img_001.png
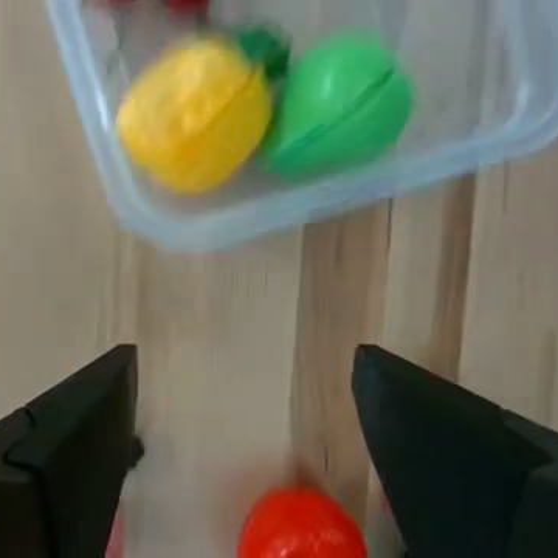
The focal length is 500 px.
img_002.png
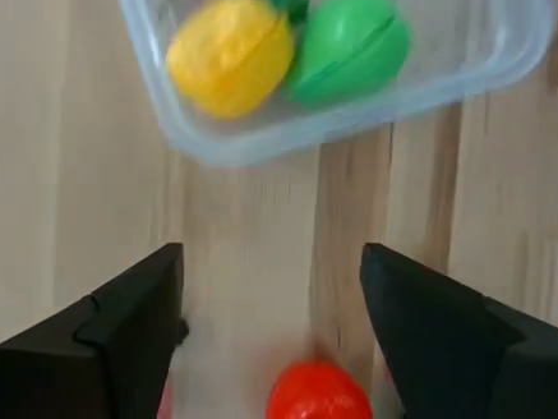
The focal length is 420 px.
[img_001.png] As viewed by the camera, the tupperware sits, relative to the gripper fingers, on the right.
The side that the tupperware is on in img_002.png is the right.
